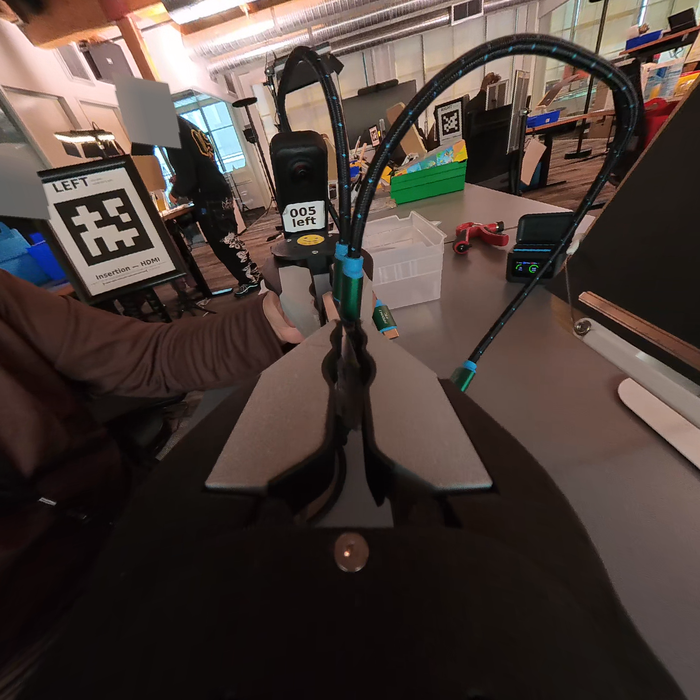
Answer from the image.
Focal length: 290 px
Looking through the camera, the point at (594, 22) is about 478.9 centimeters away.
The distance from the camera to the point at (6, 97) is 327.4 centimeters.
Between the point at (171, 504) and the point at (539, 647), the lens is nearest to the point at (539, 647).
